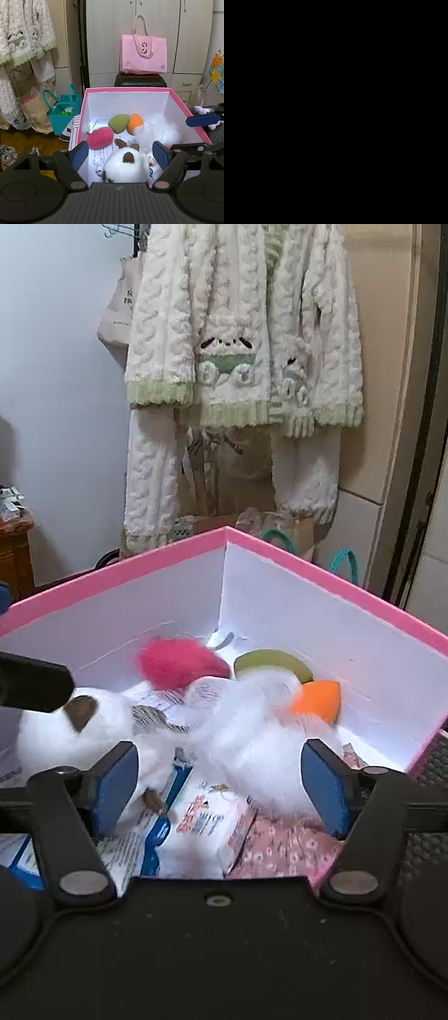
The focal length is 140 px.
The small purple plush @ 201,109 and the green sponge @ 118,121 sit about 10.5 inches from each other.
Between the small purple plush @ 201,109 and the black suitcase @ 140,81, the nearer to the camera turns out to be the small purple plush.
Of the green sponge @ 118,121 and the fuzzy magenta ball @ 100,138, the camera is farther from the green sponge.
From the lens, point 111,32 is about 34.9 inches away.
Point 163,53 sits 34.7 inches from the camera.
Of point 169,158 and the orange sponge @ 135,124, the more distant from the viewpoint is the orange sponge @ 135,124.
